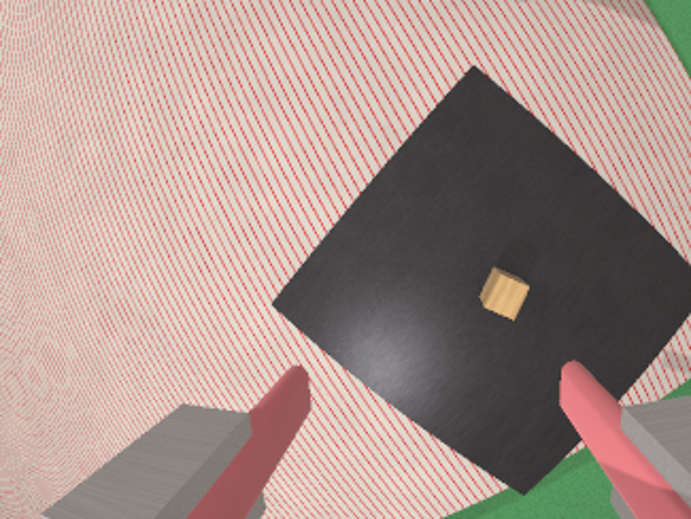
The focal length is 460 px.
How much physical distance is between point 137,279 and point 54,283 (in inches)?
6.53

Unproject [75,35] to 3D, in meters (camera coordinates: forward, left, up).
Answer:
(0.527, 0.409, 0.296)

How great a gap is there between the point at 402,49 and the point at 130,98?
1.133 ft

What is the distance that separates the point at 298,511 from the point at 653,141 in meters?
0.622

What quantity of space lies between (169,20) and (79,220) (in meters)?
0.281

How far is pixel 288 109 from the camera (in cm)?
47.4

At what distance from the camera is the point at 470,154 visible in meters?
0.440

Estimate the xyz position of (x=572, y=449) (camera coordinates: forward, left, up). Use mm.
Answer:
(458, -253, -234)

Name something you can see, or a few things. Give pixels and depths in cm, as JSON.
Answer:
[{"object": "block", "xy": [504, 292], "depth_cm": 40.2}]

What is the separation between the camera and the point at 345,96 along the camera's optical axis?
18.09 inches

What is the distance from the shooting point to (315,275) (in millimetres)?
489

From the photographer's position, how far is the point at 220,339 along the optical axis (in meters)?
0.523

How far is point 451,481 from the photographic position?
491mm

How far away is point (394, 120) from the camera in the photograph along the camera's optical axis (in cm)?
45.2

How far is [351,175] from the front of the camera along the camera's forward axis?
46.8cm
